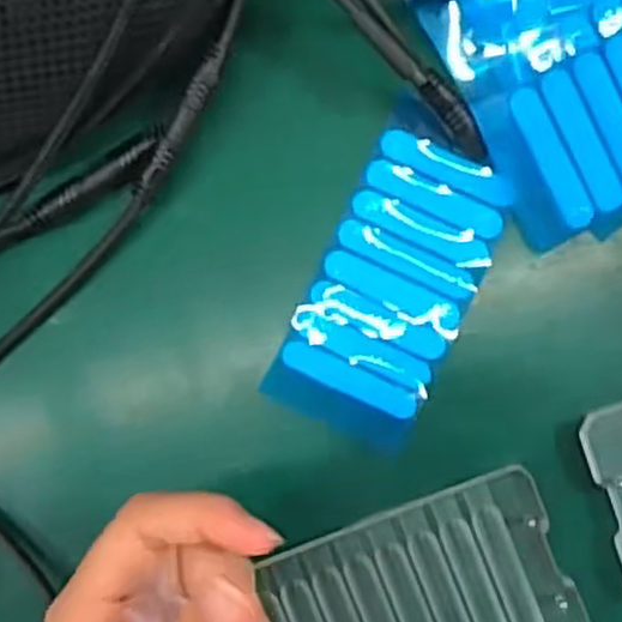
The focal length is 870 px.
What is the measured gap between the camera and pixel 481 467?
12.11 inches

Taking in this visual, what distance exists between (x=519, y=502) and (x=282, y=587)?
3.48 inches

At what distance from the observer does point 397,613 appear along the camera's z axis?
0.983 feet

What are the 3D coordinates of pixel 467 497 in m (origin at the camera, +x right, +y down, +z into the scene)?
(0.055, 0.065, 0.299)

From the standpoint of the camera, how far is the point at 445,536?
11.75 inches

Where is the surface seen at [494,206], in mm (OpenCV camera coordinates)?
(65, -37, 312)

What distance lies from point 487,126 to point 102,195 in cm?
14.0

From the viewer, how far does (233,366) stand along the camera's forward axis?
327mm

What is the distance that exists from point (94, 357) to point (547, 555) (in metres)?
0.180

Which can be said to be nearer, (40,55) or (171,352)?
(40,55)

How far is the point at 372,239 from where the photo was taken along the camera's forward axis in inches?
12.52

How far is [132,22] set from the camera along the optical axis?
29.0cm

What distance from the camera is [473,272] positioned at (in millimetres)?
313

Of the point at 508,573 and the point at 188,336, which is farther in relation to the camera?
the point at 188,336

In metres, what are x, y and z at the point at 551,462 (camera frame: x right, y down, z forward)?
(0.086, 0.054, 0.306)

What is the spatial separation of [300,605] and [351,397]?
0.076 m

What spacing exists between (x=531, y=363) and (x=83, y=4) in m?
0.191

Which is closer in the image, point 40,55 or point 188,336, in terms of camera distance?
point 40,55

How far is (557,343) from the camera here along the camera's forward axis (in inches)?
12.11

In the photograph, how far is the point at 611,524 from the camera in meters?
0.304

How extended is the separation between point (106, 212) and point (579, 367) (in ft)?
0.590
